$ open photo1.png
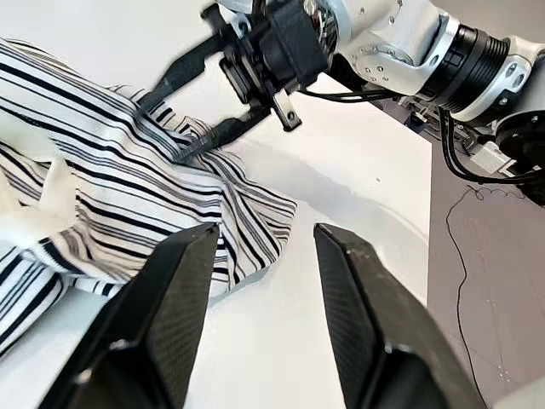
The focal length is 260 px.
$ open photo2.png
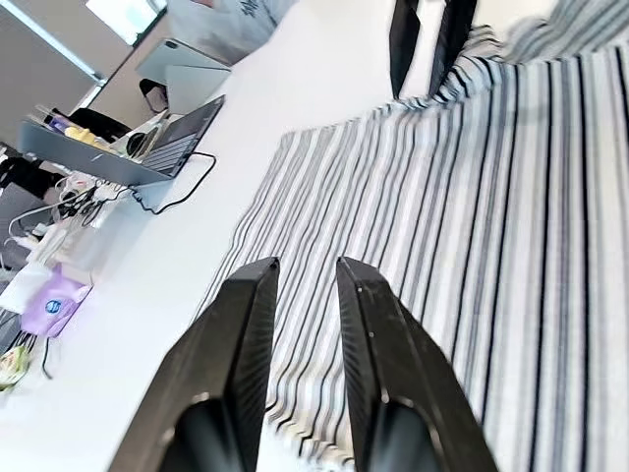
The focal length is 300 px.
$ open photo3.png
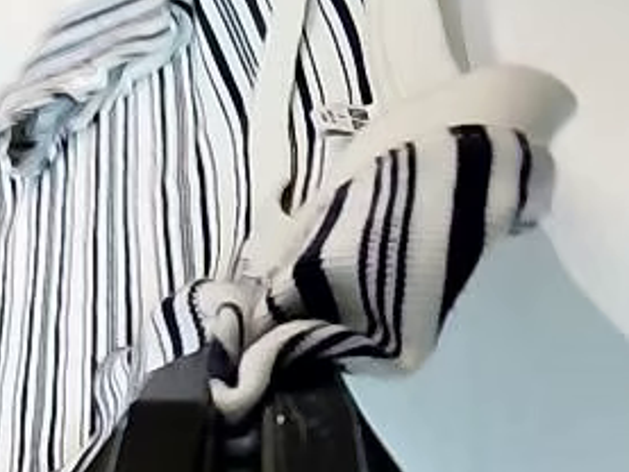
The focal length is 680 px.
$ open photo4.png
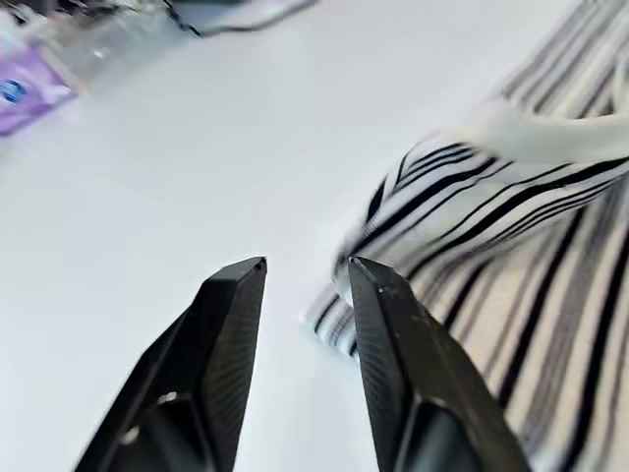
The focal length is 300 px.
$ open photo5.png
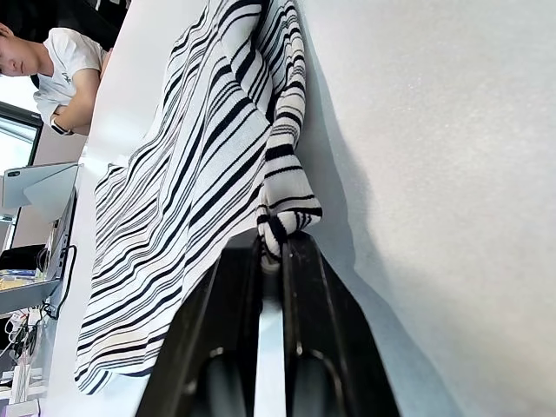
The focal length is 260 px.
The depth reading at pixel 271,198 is 4in.
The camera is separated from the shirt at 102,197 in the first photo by 7in.
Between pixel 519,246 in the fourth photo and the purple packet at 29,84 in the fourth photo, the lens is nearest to pixel 519,246 in the fourth photo.
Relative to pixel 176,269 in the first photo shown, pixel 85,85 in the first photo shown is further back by 4in.
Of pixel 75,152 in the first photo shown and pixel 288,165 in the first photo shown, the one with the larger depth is pixel 288,165 in the first photo shown.
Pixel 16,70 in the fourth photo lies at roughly 15in from the camera.
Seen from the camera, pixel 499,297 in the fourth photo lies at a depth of 5in.
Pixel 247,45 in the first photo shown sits 7in from the camera.
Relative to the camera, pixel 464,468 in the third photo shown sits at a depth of 6in.
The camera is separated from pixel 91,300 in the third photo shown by 9in.
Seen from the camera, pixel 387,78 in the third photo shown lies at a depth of 7in.
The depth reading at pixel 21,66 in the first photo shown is 6in.
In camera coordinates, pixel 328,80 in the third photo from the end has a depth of 8in.
